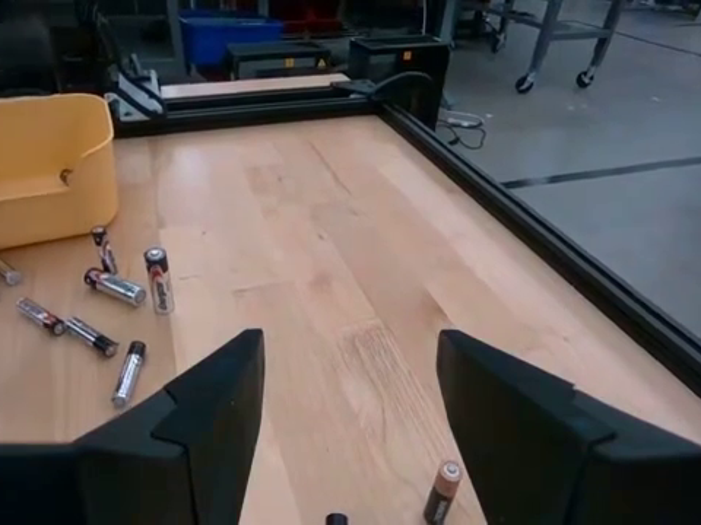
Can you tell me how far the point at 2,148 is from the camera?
0.408 meters

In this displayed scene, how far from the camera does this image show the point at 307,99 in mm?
647

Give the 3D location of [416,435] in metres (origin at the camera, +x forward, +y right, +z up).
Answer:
(0.270, 0.037, -0.098)

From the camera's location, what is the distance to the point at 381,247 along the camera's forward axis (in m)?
0.417

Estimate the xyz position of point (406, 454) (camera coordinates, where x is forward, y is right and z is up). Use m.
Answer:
(0.260, 0.030, -0.105)

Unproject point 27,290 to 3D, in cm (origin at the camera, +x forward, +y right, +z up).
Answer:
(33.1, -24.1, -2.1)

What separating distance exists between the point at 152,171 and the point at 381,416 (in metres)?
0.366

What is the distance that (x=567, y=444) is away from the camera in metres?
0.063

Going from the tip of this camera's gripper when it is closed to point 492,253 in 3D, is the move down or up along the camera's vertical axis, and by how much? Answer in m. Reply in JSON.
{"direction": "up", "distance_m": 0.027}

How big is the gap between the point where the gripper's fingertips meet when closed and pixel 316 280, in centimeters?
26.4

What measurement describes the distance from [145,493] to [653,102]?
174.20 inches

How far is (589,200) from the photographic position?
2.353 metres

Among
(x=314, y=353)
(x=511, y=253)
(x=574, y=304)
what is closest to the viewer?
(x=314, y=353)

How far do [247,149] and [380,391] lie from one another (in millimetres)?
362

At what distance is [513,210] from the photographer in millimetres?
454

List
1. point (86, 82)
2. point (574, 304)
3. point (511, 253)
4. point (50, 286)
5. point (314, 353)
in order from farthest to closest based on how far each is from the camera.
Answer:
point (86, 82) → point (511, 253) → point (574, 304) → point (50, 286) → point (314, 353)

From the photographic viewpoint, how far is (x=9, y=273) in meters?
0.331

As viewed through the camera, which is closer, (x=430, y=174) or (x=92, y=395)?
(x=92, y=395)

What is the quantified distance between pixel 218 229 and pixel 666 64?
17.805 feet

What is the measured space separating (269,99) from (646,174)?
8.614 feet

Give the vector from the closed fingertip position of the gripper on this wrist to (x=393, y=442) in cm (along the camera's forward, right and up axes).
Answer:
(15.6, 2.3, -8.1)

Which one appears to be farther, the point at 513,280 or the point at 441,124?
the point at 441,124

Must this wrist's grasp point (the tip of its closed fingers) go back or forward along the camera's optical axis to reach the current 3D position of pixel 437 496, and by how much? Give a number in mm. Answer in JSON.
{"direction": "forward", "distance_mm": 112}

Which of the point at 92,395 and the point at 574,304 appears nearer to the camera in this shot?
the point at 92,395

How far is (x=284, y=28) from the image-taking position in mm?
2516

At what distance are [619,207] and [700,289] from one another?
0.594 m

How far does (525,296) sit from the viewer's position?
382 millimetres
